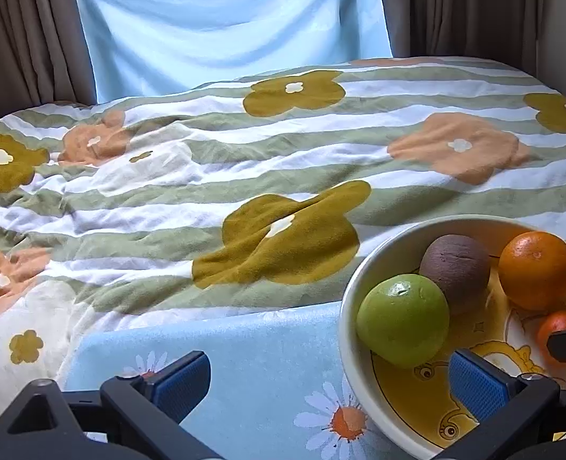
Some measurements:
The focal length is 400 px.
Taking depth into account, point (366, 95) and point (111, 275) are 69.9 centimetres apart.
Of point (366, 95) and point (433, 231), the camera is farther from point (366, 95).
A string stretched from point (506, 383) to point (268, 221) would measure 56.1 centimetres.
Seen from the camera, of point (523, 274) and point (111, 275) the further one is point (111, 275).
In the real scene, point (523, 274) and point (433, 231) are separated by 7.5 centimetres, point to point.
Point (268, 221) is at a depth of 64.1 centimetres.
